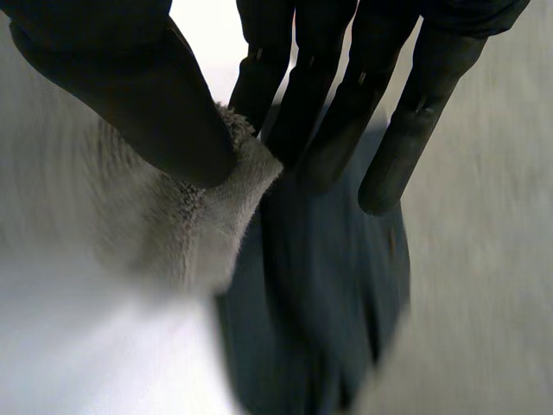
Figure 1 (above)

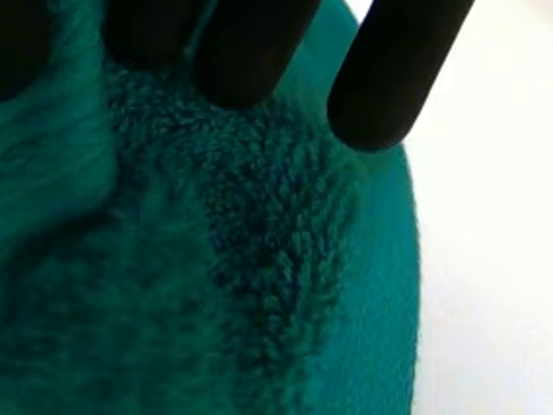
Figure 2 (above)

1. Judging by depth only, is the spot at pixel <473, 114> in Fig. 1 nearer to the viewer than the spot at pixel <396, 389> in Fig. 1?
Yes
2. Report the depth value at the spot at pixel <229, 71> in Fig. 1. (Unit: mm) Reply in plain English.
The camera is separated from the spot at pixel <229, 71> in Fig. 1 by 412mm.
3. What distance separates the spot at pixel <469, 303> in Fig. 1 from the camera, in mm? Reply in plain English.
In camera coordinates, the spot at pixel <469, 303> in Fig. 1 has a depth of 664mm.
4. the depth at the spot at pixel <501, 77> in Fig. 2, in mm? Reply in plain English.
The spot at pixel <501, 77> in Fig. 2 sits 307mm from the camera.
